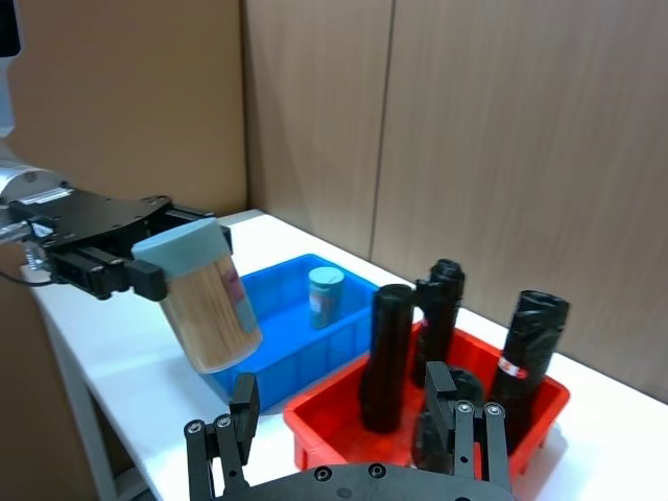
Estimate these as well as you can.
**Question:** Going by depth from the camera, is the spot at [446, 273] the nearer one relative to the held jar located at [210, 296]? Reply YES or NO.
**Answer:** NO

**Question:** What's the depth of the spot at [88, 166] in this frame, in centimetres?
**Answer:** 74.6cm from the camera.

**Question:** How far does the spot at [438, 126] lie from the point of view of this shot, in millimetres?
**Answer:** The spot at [438, 126] sits about 614mm away.

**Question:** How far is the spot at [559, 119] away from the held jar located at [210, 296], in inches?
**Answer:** Roughly 18.7in.

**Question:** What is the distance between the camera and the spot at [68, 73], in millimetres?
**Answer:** The spot at [68, 73] sits about 676mm away.

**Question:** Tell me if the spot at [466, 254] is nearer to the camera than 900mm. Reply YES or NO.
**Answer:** YES

